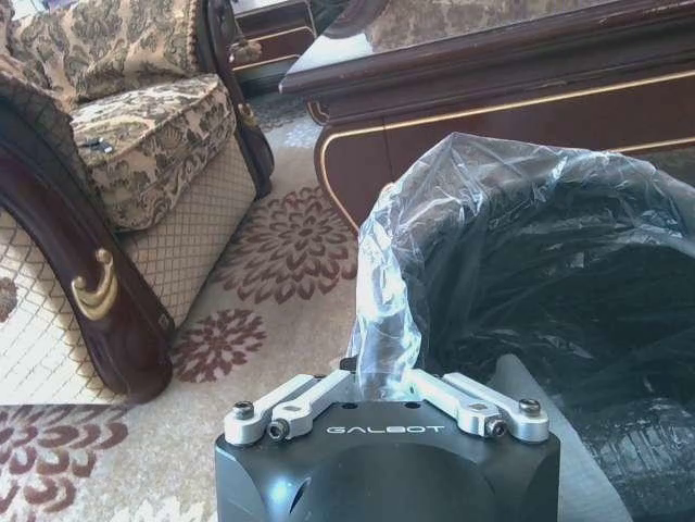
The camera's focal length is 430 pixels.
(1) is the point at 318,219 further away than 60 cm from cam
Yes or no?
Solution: Yes.
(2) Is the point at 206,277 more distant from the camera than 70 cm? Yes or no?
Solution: Yes.
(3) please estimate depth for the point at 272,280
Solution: 111.5 cm.
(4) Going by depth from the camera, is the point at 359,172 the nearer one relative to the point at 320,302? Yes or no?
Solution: Yes.
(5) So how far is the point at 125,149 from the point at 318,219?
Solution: 61.3 cm.
